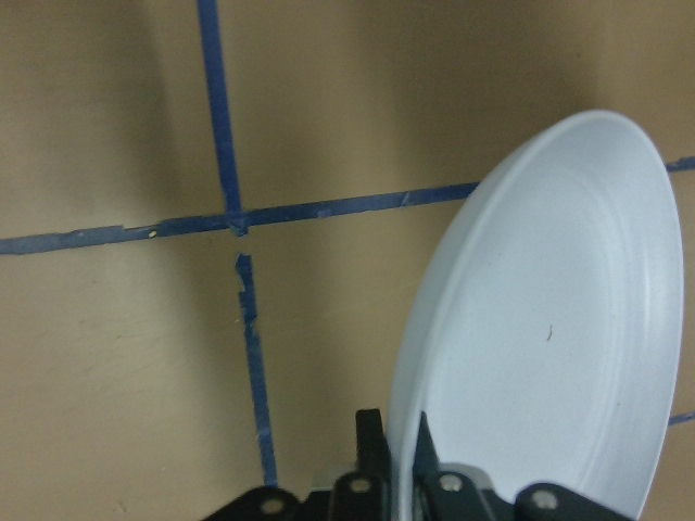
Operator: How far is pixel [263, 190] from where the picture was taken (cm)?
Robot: around 32 cm
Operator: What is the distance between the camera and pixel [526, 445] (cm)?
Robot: around 21 cm
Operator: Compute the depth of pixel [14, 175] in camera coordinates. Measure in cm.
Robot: around 28 cm
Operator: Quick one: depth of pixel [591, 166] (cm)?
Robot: around 20 cm
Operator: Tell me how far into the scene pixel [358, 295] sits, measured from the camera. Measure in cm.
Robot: around 35 cm
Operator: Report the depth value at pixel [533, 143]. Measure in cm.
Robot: around 18 cm
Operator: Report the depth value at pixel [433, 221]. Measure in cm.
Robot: around 35 cm
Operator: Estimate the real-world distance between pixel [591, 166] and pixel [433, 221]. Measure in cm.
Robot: around 15 cm
